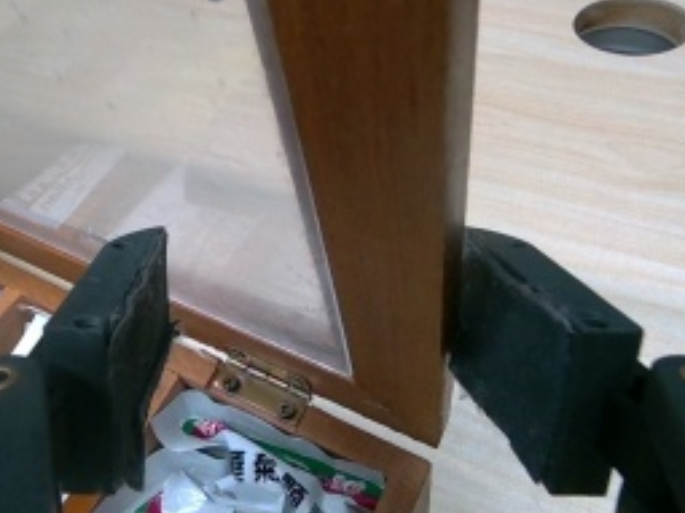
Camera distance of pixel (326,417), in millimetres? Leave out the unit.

137

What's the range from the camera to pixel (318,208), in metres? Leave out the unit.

0.070

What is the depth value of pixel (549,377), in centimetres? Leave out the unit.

7.4

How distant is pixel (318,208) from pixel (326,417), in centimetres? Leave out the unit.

7.9

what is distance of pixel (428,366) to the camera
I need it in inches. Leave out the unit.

3.4

